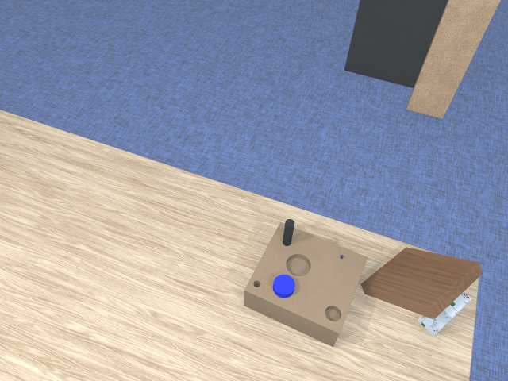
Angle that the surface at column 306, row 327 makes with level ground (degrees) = 90 deg
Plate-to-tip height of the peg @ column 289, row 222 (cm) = 7 centimetres
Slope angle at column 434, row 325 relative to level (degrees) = 90 deg
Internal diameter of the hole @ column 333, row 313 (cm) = 3 centimetres
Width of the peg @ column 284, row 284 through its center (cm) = 4 centimetres
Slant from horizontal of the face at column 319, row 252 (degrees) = 0 deg
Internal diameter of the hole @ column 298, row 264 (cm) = 5 centimetres
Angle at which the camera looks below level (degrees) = 53 deg
